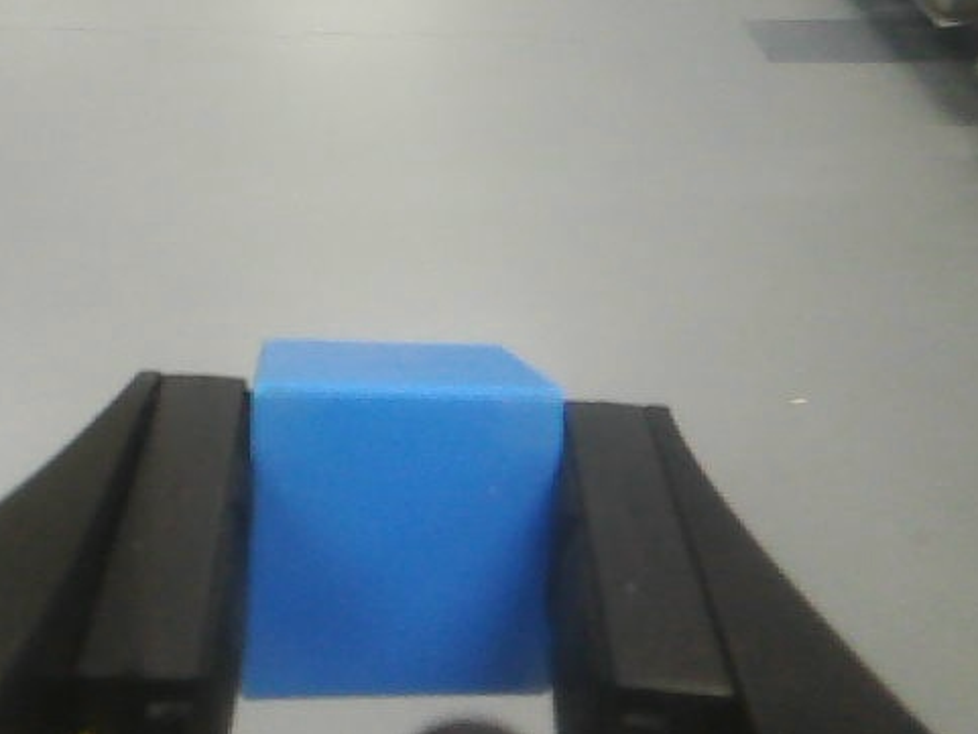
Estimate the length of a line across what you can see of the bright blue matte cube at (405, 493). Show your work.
Real size ~ 4.1 cm
Edge pixels: (399, 694), (410, 345)
Size in the image = sqrt((410 - 399)**2 + (694 - 345)**2) = 349 px
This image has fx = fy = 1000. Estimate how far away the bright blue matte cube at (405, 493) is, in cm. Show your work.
Depth = focal length * real size / size in the image = 1000 * 4.1 / 349 = 11.7 cm
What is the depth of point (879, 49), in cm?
199.1
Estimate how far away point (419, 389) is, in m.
0.109
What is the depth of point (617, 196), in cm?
159.5
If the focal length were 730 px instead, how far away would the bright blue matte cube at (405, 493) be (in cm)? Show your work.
Depth = focal length * real size / size in the image = 730 * 4.1 / 349 = 8.6 cm
